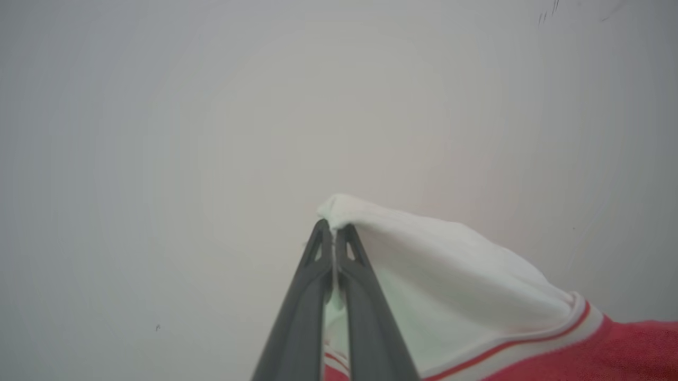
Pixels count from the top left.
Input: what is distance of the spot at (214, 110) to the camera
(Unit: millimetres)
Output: about 292 millimetres
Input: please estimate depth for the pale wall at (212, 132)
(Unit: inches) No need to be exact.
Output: about 12 inches
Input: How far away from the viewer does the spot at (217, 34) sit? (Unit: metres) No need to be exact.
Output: about 0.28 metres
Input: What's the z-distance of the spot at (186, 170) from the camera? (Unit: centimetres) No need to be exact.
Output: about 30 centimetres
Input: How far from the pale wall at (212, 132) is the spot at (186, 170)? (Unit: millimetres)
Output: about 54 millimetres
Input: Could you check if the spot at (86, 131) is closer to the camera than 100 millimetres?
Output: no
